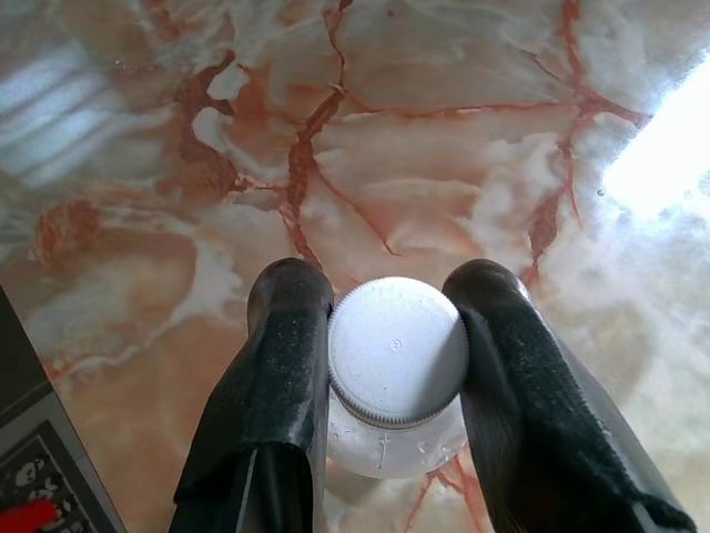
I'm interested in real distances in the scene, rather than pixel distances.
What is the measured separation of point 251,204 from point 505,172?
0.144 meters

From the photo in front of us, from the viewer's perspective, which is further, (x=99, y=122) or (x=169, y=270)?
(x=99, y=122)

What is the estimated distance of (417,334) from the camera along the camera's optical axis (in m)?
0.085

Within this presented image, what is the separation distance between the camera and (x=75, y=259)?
24.3 cm

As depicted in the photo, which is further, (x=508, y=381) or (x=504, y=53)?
(x=504, y=53)

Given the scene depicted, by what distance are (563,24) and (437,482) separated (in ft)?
0.956

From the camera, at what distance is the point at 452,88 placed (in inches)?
10.92

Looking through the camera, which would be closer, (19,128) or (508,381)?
(508,381)

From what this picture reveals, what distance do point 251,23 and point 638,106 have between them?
0.253 m

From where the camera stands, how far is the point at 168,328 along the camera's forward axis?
22.7cm

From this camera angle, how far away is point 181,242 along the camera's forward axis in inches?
9.61

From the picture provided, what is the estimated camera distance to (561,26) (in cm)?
29.5

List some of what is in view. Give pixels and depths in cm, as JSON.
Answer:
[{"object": "white cap", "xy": [397, 349], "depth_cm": 8.4}]

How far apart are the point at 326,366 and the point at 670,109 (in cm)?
29.2

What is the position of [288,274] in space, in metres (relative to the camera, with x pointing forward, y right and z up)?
(0.096, -0.016, -0.002)

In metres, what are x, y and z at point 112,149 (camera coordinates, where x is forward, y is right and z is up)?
(0.268, -0.151, 0.071)

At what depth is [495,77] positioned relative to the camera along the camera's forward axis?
280 mm

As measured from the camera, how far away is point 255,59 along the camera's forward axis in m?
0.290
